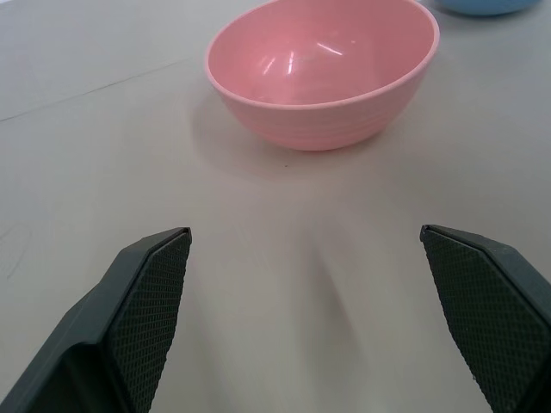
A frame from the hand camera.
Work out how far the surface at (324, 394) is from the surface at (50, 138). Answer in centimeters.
29.0 cm
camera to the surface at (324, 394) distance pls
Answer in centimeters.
13.4 cm
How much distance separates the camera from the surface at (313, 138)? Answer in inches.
7.3 in
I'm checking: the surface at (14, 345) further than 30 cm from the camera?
no
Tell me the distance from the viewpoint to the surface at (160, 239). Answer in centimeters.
8.7 cm
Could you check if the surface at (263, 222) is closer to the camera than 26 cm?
yes
